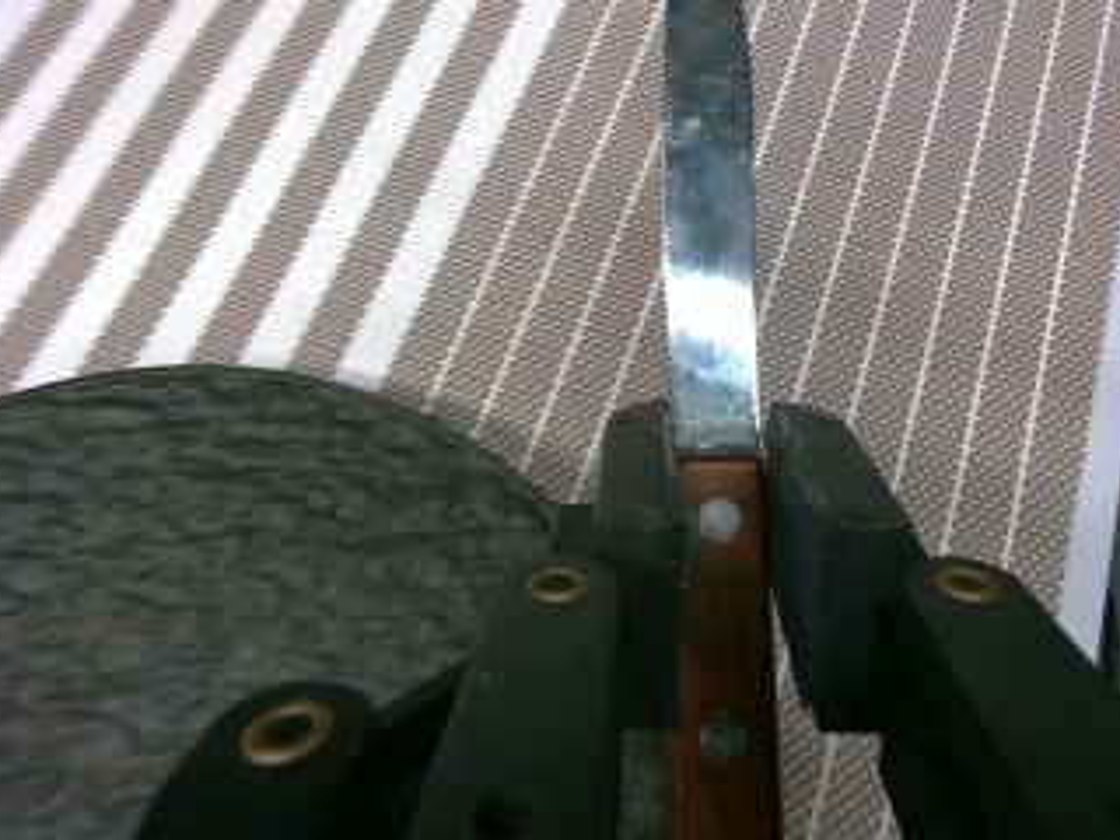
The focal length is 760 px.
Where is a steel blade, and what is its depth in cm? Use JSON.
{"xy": [705, 71], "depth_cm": 10.8}
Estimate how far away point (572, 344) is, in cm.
17.3
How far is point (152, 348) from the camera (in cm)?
17.4
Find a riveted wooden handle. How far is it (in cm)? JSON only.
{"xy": [722, 778], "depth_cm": 8.3}
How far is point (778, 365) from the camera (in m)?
0.172
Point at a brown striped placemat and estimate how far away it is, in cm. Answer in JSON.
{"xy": [327, 187], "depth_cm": 18.7}
